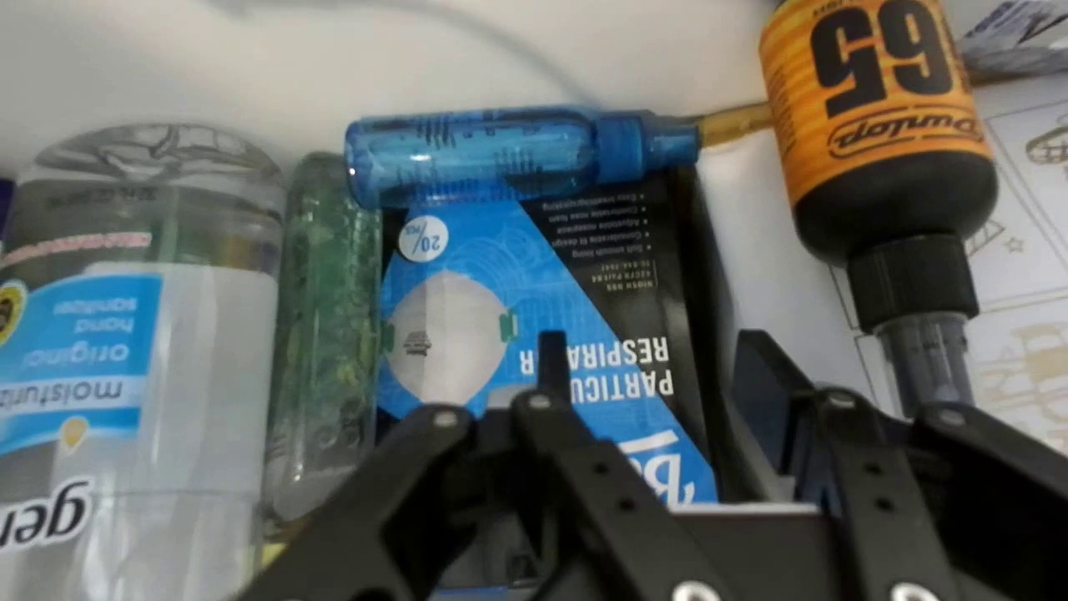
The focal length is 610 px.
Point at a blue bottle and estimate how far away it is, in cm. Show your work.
Position in the image: (536, 151)
Endpoints: (348, 164), (698, 144)
Span in the image = sqrt((698 - 348)^2 + (164 - 144)^2) = 351 px
True span ≈ 12.1 cm
Depth = focal length * true span / span in the image = 610 * 12.1 / 351 = 21.0 cm
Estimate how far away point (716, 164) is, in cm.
22.3
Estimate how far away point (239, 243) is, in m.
0.217
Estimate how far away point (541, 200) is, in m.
0.252
